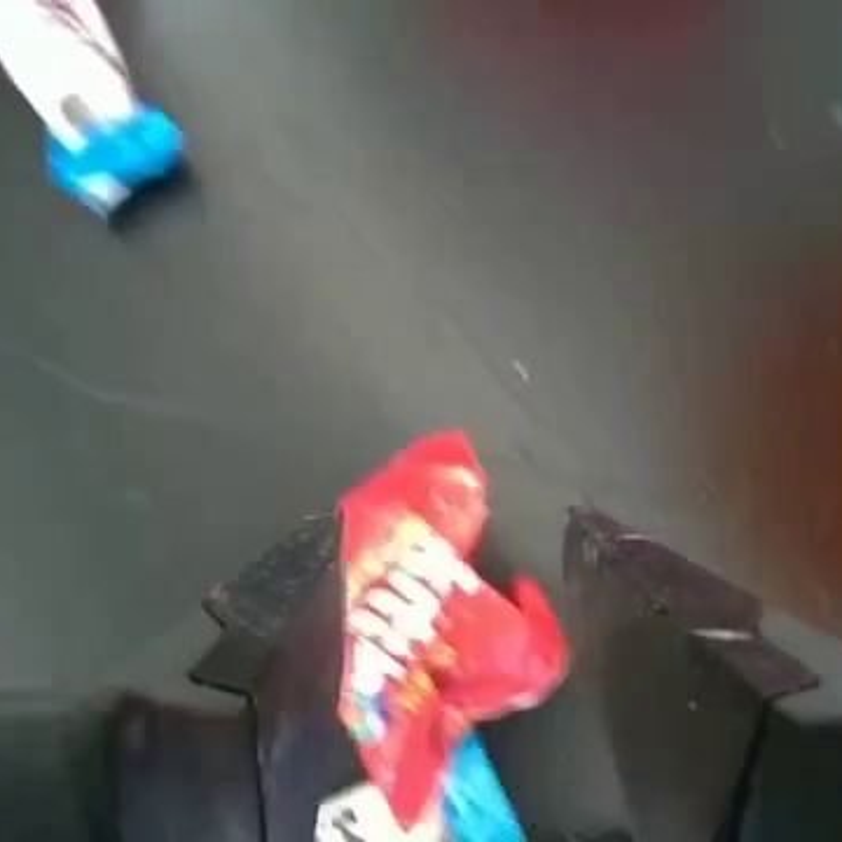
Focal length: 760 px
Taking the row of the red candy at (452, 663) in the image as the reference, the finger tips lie above it.
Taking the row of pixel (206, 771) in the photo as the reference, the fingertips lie above it.
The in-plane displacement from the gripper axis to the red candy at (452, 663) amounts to 0.3 centimetres to the right and 4.4 centimetres down.
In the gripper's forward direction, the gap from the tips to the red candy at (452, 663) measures 2.9 centimetres.
